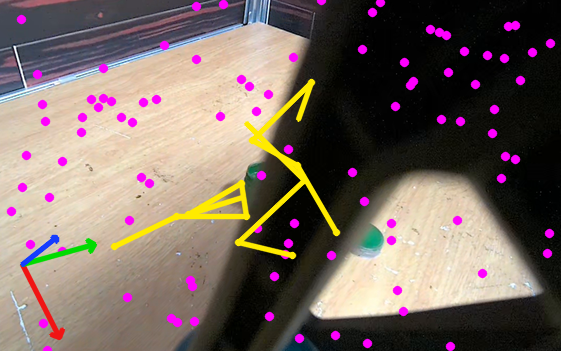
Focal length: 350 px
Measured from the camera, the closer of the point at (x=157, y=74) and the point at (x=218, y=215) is the point at (x=218, y=215).
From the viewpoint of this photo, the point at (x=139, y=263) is 26.4 centimeters away.
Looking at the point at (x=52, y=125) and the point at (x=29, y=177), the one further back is the point at (x=52, y=125).
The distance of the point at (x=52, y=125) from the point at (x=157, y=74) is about 18.5 centimeters.
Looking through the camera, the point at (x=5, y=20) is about 41.7 centimeters away.
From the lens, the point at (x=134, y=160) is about 36.4 centimeters away.
